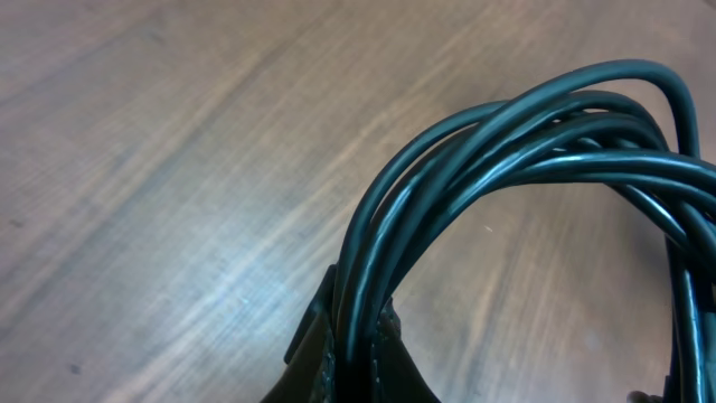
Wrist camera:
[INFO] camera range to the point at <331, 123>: 324 millimetres.
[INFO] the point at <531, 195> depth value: 346 millimetres.
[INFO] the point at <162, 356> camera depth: 225 millimetres.
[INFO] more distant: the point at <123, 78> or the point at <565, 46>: The point at <565, 46>.
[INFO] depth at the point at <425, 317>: 275 millimetres.
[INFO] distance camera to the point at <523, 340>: 286 millimetres.
